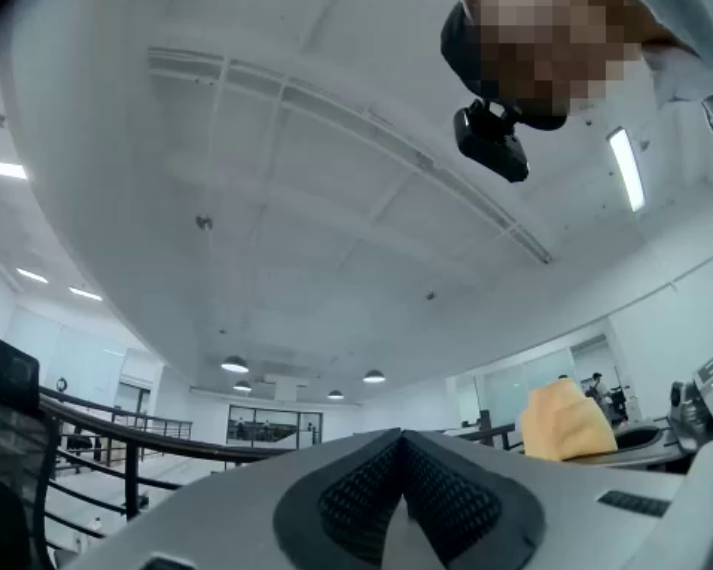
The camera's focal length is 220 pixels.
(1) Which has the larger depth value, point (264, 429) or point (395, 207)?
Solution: Point (264, 429), it's more distant.
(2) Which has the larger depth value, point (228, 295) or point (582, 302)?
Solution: Point (228, 295), it's more distant.
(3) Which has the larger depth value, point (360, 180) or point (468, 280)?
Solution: Point (468, 280), it's more distant.
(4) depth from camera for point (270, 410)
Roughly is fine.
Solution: Maybe 6.3 meters.
